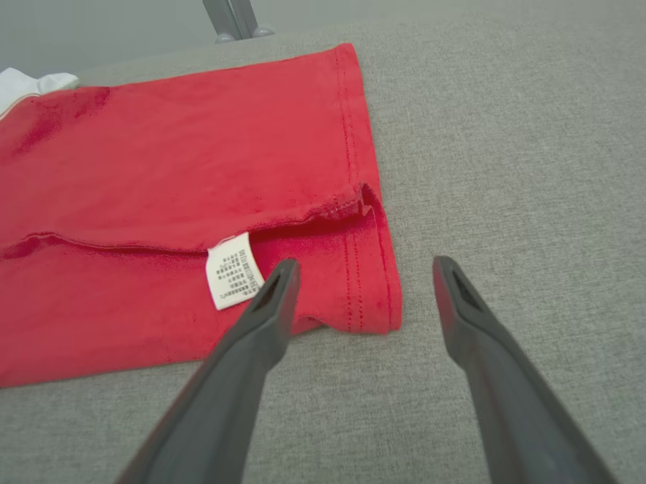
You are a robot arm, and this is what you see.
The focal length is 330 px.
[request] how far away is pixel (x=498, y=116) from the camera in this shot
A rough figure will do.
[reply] Roughly 21 cm.
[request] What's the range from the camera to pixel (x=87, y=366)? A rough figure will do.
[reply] Roughly 17 cm.
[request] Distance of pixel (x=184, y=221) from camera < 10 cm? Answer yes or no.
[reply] No.
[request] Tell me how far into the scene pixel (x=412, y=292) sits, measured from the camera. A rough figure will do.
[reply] Roughly 16 cm.
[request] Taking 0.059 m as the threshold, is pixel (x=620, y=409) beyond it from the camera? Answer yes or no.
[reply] Yes.
